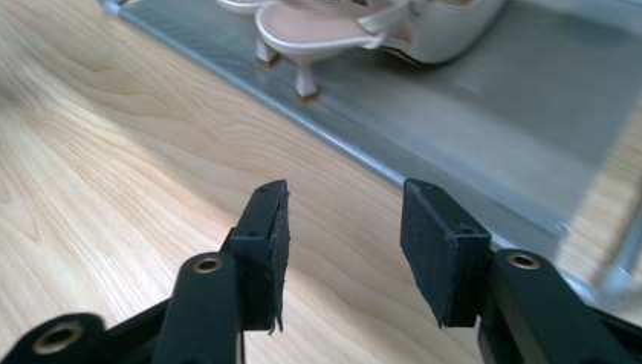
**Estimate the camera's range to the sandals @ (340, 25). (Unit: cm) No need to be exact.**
21 cm

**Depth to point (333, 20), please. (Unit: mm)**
210 mm

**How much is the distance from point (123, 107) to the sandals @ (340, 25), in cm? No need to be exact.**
20 cm

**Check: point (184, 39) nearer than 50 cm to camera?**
yes

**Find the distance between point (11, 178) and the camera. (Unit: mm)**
264 mm

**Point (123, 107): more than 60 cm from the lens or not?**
no

